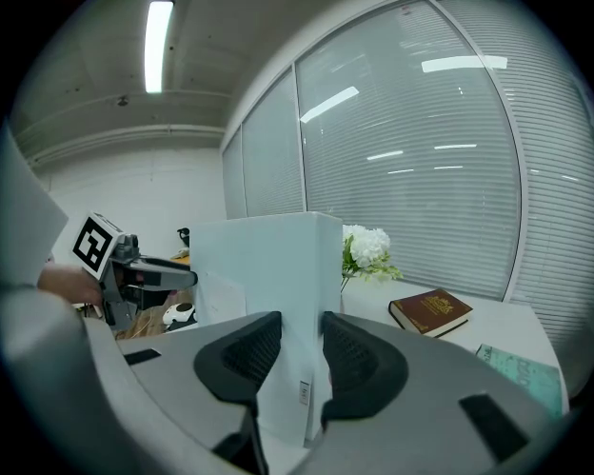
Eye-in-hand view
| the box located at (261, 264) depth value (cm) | 11.7 |
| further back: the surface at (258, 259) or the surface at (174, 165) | surface at (174, 165) |
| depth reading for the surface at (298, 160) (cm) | 96.0 |
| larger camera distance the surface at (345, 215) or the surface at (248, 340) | surface at (345, 215) |
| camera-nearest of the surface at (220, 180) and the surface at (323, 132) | surface at (323, 132) |
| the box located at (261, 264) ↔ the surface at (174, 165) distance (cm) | 326.8 |
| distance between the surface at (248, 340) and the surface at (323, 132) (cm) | 100.1 |
